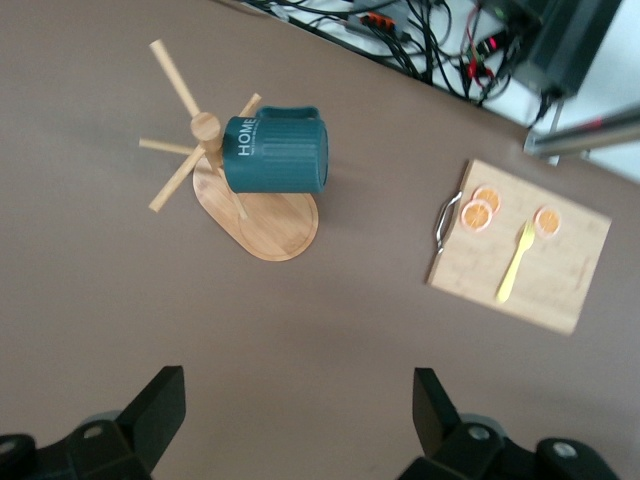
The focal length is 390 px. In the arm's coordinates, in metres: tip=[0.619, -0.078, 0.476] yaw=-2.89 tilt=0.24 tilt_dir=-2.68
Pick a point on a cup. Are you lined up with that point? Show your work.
Cup: at (281, 152)
Spot straight below the gripper: (249, 273)
Error right in the image ≈ 0.024 m
Error up in the image ≈ 0.145 m
Image right, in the arm's axes = (cos(yaw), sin(yaw)) = (cos(-2.89), sin(-2.89)) = (-0.969, -0.249)
Image up, in the arm's axes = (-sin(yaw), cos(yaw)) = (0.249, -0.969)
Move = error right × image right + error up × image up = 0.024 × (-0.969, -0.249) + 0.145 × (0.249, -0.969) = (0.013, -0.146) m
Goal = tip + move = (0.619, -0.078) + (0.013, -0.146) = (0.632, -0.224) m
Distance to move = √(0.013² + (-0.146)²) = 0.147 m
Lined up (within 0.02 m)? 0.147 ≥ 0.02, so no
